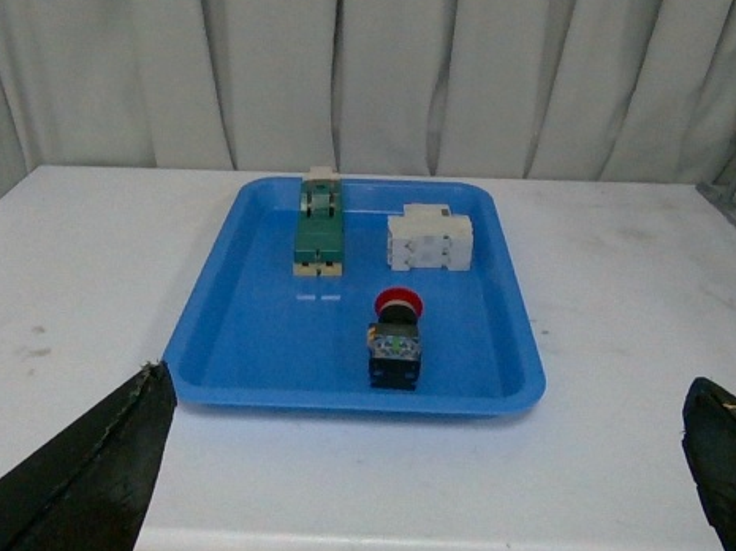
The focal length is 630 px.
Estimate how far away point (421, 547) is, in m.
0.350
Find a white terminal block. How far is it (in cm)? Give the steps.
Location: (429, 238)
Edges: (388, 237), (472, 237)
Size in the image = 472 - 388 = 84 px
Real size ≈ 7.6 cm
Distance from the camera = focal length · real size / size in the image = 630 · 7.6 / 84 = 57.0 cm
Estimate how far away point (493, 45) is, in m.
0.634
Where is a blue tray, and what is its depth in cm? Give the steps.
Location: (268, 336)
Edges: (194, 289), (522, 301)
Size in the image = √((522 - 194)² + (301 - 289)²) = 328 px
Real size ≈ 25.8 cm
Distance from the camera = focal length · real size / size in the image = 630 · 25.8 / 328 = 49.6 cm
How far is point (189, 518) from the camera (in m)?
0.365
